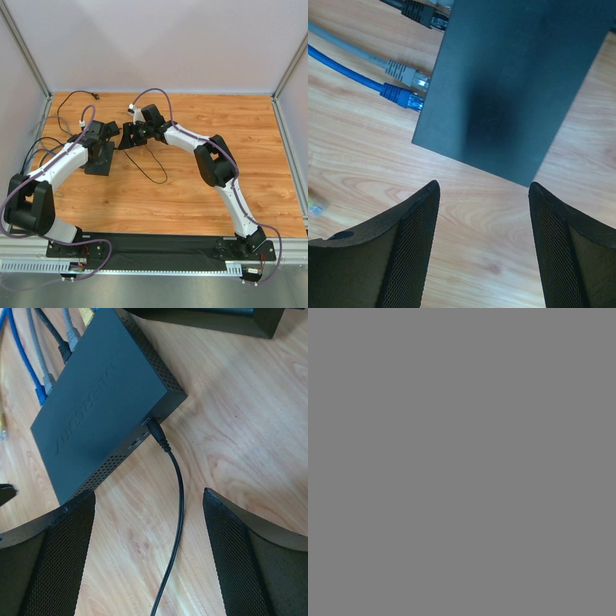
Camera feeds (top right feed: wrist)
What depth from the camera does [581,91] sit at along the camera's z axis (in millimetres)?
190

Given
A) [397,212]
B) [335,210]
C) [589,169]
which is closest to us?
[397,212]

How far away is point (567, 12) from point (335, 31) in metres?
0.17

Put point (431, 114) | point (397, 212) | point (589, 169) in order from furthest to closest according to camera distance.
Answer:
1. point (589, 169)
2. point (431, 114)
3. point (397, 212)

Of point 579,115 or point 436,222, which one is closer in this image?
point 579,115

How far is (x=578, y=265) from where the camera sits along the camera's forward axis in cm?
6.9

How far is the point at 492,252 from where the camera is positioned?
0.26 meters

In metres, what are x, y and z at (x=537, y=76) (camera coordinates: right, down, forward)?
(0.051, -0.053, 0.169)

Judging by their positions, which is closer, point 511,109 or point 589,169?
point 511,109

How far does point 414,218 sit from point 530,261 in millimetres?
195

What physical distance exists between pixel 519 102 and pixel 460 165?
8.0 centimetres

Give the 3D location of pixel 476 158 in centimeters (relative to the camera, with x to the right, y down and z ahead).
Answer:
(1.2, 0.3, 19.5)

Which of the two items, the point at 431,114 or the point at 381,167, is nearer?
the point at 431,114

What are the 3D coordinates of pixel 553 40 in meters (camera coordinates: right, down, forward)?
(0.059, -0.074, 0.160)

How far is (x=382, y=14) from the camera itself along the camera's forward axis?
0.19 metres

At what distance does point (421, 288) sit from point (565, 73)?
0.15m

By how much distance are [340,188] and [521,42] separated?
0.21 m

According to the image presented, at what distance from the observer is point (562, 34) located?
15.8 centimetres

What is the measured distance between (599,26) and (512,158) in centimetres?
10.5

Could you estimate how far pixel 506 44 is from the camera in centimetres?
16.5

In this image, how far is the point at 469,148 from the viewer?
0.635 feet

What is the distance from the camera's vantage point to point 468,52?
0.557 ft

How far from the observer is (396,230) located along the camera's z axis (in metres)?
0.08
